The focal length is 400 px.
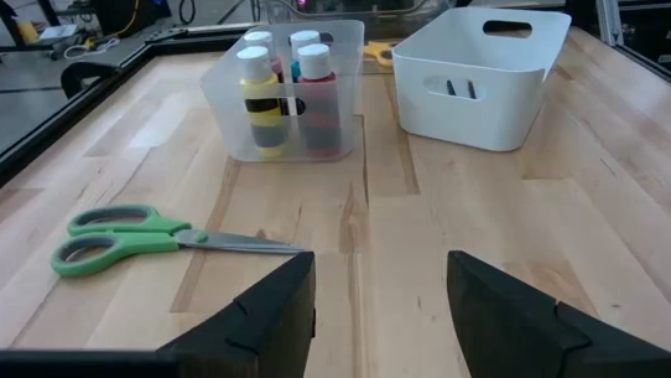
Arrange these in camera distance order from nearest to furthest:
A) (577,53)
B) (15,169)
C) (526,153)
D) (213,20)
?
(526,153) < (15,169) < (577,53) < (213,20)

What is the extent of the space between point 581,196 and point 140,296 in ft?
1.102

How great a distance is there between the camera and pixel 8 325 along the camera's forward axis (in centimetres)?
26.4

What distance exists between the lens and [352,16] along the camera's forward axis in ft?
2.162

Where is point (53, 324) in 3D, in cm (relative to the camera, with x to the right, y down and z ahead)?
(-18.2, 8.7, 26.0)

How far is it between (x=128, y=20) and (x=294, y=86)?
14.507 feet

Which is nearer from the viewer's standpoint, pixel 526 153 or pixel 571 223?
pixel 571 223

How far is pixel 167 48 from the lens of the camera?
714 mm

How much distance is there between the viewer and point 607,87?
45.7 cm

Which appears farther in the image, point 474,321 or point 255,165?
point 255,165

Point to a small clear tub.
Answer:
[225,125]

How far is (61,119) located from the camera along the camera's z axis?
494 mm

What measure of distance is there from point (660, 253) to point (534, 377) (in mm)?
266

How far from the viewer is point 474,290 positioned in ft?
0.283

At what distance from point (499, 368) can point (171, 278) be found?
0.839 feet

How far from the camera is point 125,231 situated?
0.315 metres

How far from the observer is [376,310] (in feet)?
0.805

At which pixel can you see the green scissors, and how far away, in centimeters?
[159,237], 30.8 centimeters

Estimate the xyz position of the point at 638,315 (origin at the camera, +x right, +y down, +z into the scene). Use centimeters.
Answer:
(17.6, 7.3, 22.4)
